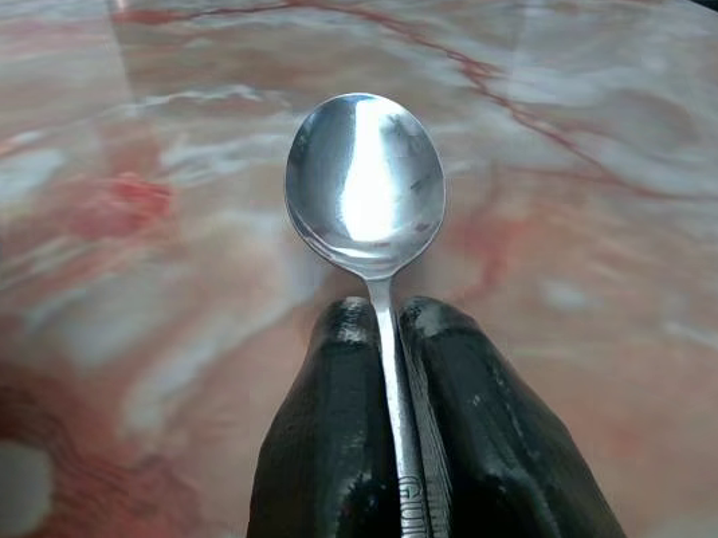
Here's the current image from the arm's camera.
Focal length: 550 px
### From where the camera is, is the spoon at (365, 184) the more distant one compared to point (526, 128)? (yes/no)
no

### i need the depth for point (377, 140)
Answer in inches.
Point (377, 140) sits about 5.2 inches away.

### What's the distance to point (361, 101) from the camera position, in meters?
About 0.135 meters.

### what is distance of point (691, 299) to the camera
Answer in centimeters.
Around 14.6 centimeters.

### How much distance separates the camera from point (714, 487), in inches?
4.1 inches or so.

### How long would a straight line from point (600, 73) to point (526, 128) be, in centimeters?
9.0 centimeters or so.

